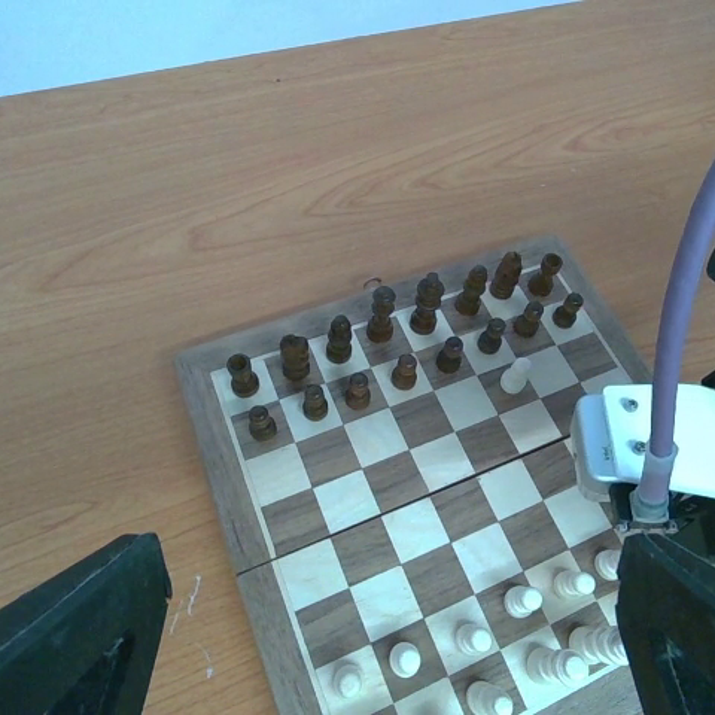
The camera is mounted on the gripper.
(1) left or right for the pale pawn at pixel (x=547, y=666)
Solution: Right
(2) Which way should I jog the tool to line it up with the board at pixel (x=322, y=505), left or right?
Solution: Left
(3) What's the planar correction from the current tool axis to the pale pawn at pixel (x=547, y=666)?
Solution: Right 8.1 centimeters and down 19.8 centimeters
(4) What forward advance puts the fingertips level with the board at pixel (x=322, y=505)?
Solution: About 19.2 centimeters
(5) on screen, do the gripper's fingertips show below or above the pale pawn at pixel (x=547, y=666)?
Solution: Above
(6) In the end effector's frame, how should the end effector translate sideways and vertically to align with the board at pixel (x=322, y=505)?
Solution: Left 3.9 centimeters and down 14.1 centimeters
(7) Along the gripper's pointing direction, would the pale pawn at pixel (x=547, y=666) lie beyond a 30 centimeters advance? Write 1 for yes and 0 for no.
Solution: 0
